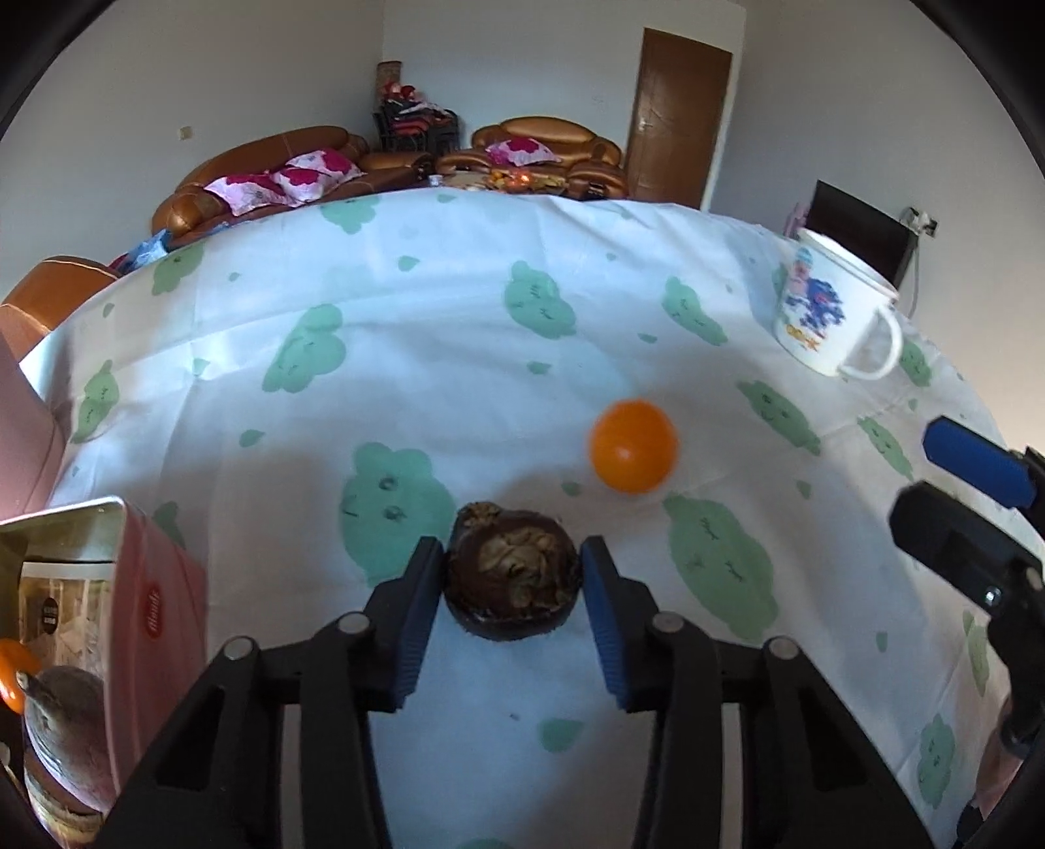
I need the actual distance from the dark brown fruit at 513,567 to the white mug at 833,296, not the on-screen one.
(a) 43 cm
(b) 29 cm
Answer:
(b) 29 cm
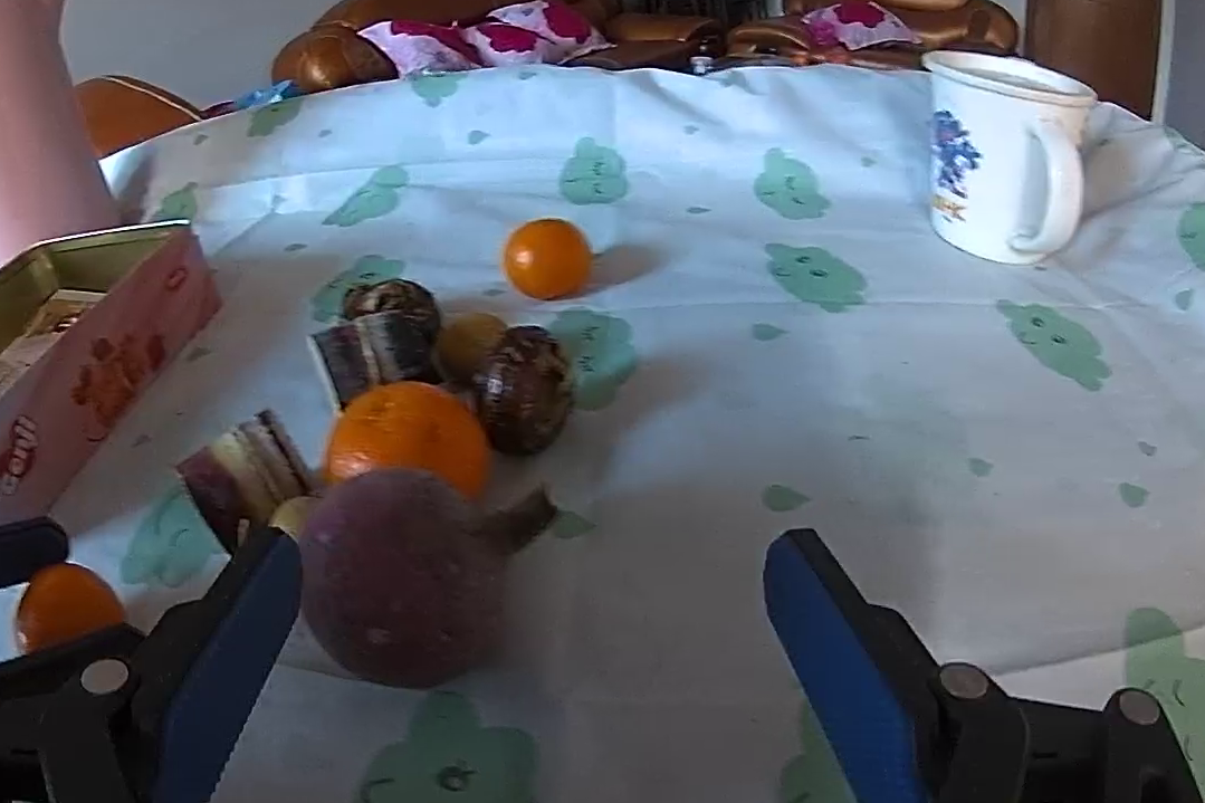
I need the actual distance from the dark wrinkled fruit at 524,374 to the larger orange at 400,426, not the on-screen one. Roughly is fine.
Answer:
4 cm.
